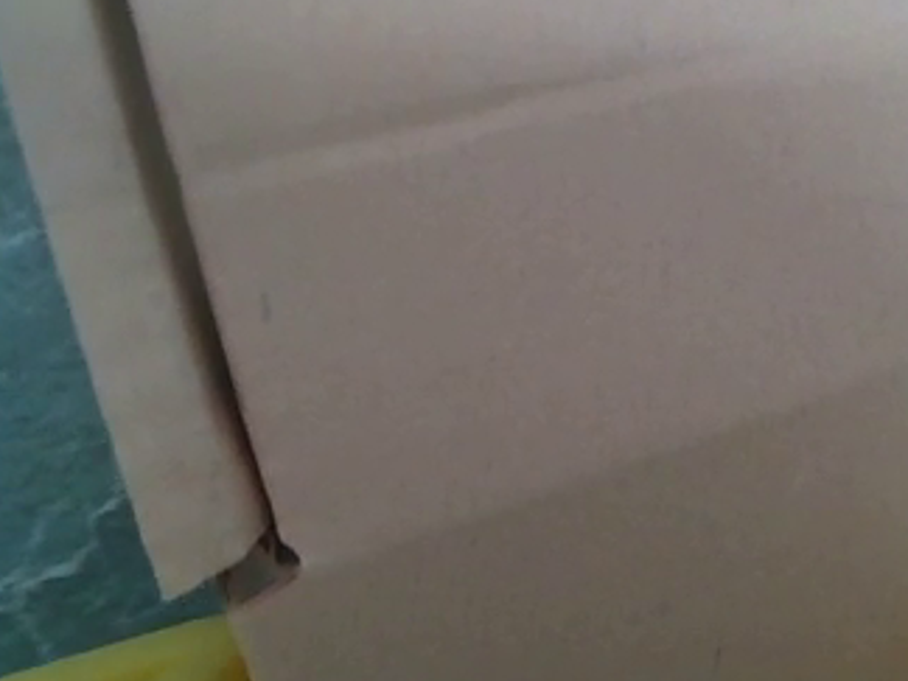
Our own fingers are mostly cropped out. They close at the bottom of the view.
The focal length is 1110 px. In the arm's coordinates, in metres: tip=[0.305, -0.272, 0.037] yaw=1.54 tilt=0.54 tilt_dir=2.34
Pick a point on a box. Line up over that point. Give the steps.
Box: at (758, 144)
Spot straight below the gripper: (631, 674)
Error right in the picture ≈ 0.005 m
Error up in the picture ≈ 0.044 m
Picture right, in the arm's axes = (cos(yaw), sin(yaw)) = (cos(1.54), sin(1.54)) = (0.031, 1.000)
Picture up, in the arm's axes = (-sin(yaw), cos(yaw)) = (-1.000, 0.031)
Move = error right × picture right + error up × picture up = 0.005 × (0.031, 1.000) + 0.044 × (-1.000, 0.031) = (-0.044, 0.006) m
Goal = tip + move = (0.305, -0.272) + (-0.044, 0.006) = (0.261, -0.266) m
Distance to move = √((-0.044)² + 0.006²) = 0.044 m
Lined up before the move (within 0.02 m)? 0.044 ≥ 0.02, so no
